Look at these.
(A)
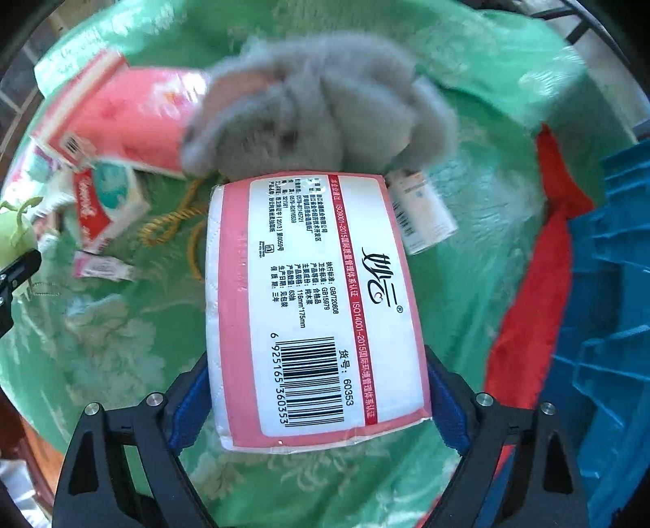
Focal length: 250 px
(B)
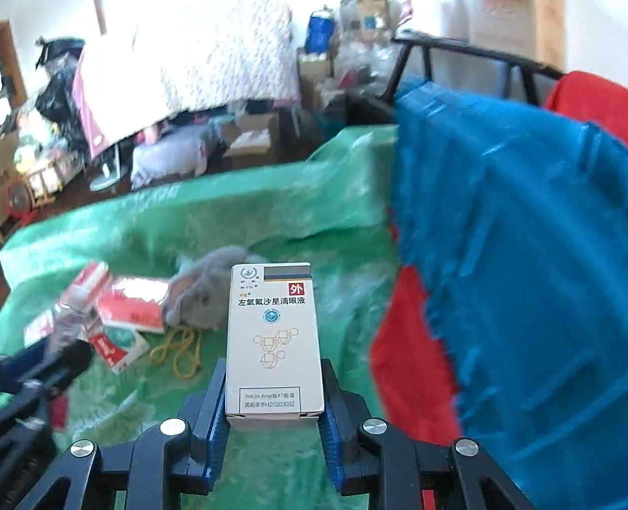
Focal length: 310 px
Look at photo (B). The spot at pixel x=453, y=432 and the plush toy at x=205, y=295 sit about 36.7cm from each other.
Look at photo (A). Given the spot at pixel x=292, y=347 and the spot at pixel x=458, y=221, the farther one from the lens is the spot at pixel x=458, y=221.
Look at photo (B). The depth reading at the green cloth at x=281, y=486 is 26.0cm.
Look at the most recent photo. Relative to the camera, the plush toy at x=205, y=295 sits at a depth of 40.7cm.
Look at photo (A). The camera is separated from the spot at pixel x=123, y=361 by 15.3cm.
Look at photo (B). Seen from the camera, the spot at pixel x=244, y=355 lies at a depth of 9.3cm.
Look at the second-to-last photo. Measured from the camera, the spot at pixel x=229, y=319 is 8.6cm away.
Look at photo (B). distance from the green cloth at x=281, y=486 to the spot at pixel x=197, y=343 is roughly 23.7cm
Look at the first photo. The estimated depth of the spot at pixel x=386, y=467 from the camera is 17.7cm.
